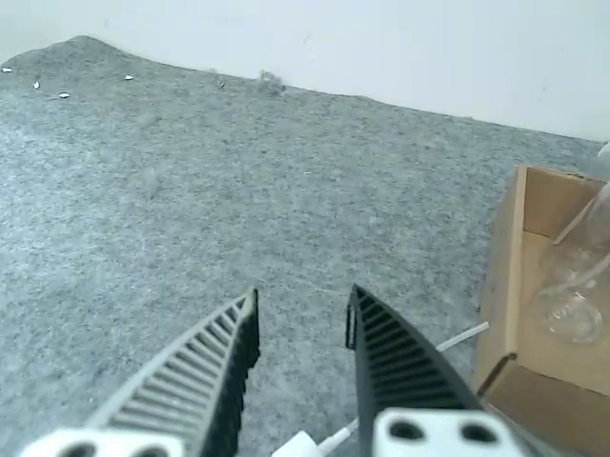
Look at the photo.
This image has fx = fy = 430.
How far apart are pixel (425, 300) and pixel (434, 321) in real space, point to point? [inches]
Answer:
0.5 in
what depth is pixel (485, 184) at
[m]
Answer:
0.297 m
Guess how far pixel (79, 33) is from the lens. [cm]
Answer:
42.4 cm
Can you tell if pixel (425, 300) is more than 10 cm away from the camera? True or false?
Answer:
True
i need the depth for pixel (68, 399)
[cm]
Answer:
20.0 cm
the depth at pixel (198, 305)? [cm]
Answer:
23.2 cm
